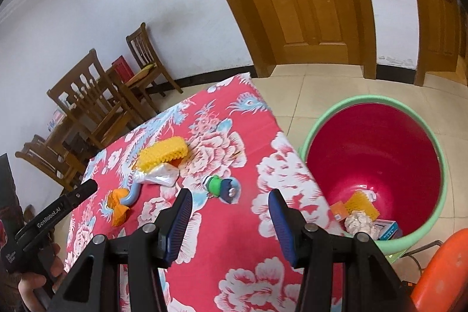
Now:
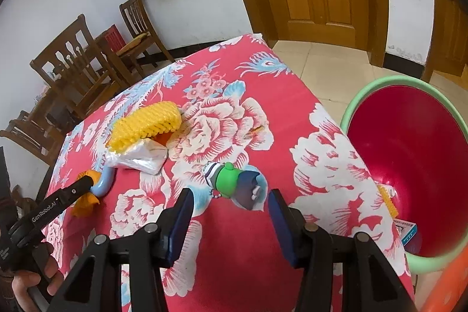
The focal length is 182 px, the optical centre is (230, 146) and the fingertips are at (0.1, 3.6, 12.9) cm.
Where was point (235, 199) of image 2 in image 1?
[221, 197]
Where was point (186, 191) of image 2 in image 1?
[185, 192]
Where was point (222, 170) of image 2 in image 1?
[212, 180]
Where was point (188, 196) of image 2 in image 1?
[187, 196]
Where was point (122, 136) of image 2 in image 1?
[148, 161]
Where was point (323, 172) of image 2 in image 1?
[276, 178]
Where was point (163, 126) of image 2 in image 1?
[175, 154]
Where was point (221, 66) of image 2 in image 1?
[216, 106]
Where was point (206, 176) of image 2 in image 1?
[203, 184]
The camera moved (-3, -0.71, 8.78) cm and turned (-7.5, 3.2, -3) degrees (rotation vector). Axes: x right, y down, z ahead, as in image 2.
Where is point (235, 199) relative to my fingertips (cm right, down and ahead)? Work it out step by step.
In image 1: (221, 197)
Lens distortion: small
Corrected for the turn = (221, 197) rotated by (7.5, -3.2, 3) degrees = (209, 171)
Disparity in y = 171 − 199 = -28 px
Pixels from centre = 171 − 146 = 25 px
Depth = (focal length × move down − pixels from centre × move ahead) ÷ disparity = (182 × (-0.71) − 25 × 8.78) ÷ (-28) = (-129.22 − 219.5) ÷ (-28) = -348.72 ÷ (-28) = 12.5 cm
Right of the camera = (x − centre x) × depth ÷ focal length = (235 − 230) × 12.5 ÷ 182 = 0.3 cm
Down from the camera = (y − centre y) × depth ÷ focal length = (199 − 146) × 12.5 ÷ 182 = 3.6 cm
Offset = (right, down, depth) − fingertips = (0.3, 3.6, 12.5) − (0.1, 3.6, 12.9) = (0.2, 0.0, -0.4) cm
Between the fingers? yes
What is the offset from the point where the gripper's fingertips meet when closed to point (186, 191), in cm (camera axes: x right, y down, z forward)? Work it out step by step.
In image 1: (185, 192)
Lens distortion: small
Corrected for the turn = (185, 192) rotated by (7.5, -3.2, 3) degrees = (174, 165)
Disparity in y = 165 − 191 = -26 px
Pixels from centre = 165 − 146 = 19 px
Depth = (focal length × move down − pixels from centre × move ahead) ÷ disparity = (182 × (-0.71) − 19 × 8.78) ÷ (-26) = (-129.22 − 166.82) ÷ (-26) = -296.04 ÷ (-26) = 11.4 cm
Right of the camera ≈ -2.9 cm
Down from the camera ≈ 3.0 cm
Offset = (right, down, depth) − fingertips = (-2.9, 3.0, 11.4) − (0.1, 3.6, 12.9) = (-3.0, -0.6, -1.5) cm
Between the fingers? maybe
